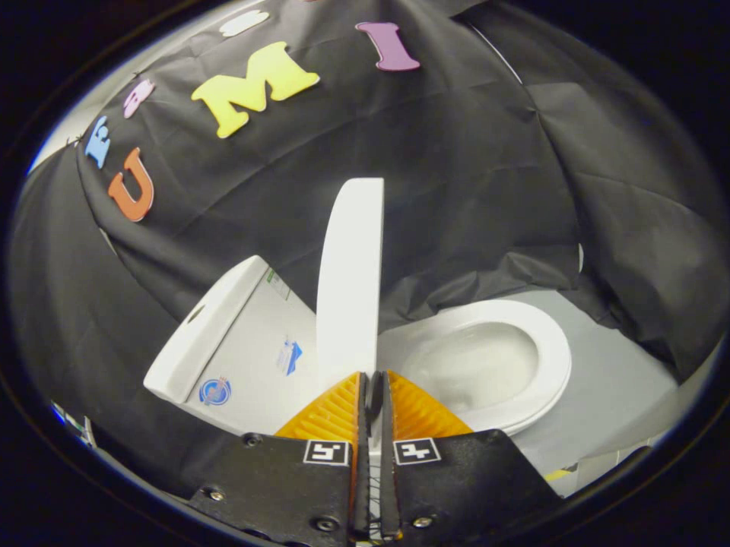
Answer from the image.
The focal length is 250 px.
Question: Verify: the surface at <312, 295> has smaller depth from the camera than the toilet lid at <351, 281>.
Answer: no

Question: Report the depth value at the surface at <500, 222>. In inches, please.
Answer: ~37.3 inches

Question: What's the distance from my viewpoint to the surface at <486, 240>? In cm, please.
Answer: ~101.7 centimeters

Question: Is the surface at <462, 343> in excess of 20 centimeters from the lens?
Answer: yes

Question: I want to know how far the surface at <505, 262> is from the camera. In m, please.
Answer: ~1.063 meters

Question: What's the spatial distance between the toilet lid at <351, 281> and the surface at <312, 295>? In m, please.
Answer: ~1.004 meters

